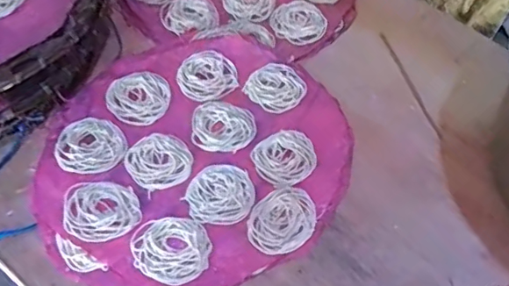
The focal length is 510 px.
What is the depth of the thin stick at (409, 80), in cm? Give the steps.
Edge pixels: (380, 32), (440, 138)
True span ≈ 16.1 cm
Apparent span = sqrt((440 - 380)^2 + (138 - 32)^2) = 122 px
Distance from the camera = focal length * true span / apparent span = 510 * 16.1 / 122 = 67.3 cm
